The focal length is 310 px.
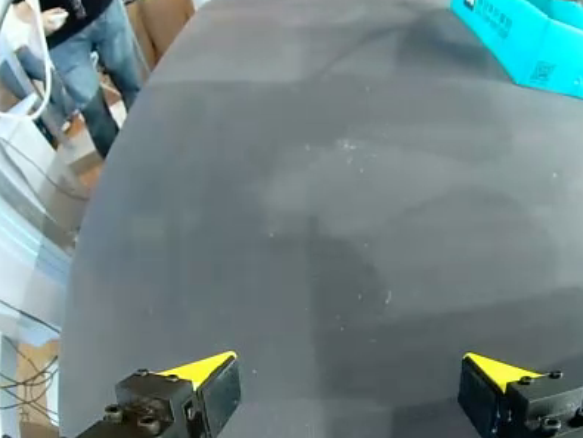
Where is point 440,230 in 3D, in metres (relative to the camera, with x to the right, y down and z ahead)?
(0.138, 0.010, 0.266)

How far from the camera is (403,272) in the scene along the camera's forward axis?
0.25 m

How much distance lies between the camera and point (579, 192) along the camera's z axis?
0.26 m

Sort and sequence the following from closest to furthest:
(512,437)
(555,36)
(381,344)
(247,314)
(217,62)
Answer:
(512,437), (381,344), (247,314), (555,36), (217,62)

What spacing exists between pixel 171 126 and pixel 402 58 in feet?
1.19

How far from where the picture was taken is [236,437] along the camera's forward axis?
0.656 ft

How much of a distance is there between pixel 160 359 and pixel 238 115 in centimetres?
30.0

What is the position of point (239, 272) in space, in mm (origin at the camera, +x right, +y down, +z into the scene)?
(-47, 47, 275)

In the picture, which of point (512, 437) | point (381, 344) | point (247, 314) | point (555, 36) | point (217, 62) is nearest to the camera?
point (512, 437)

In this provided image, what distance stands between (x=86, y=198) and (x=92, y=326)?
1.26 meters

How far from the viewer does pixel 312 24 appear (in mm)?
530

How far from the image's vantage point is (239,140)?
1.196 ft

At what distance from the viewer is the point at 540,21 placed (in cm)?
27.7

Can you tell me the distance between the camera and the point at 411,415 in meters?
0.19

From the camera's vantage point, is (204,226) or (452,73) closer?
(204,226)

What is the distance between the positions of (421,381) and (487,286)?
105 millimetres

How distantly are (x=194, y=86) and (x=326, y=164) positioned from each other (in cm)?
28.6

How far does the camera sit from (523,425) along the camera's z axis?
4.7 centimetres

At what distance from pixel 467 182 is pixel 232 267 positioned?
0.25 m

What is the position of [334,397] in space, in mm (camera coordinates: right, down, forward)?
(28, 135, 207)

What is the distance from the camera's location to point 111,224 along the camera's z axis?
1.088 feet

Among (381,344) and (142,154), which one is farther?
(142,154)

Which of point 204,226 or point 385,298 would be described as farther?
point 204,226
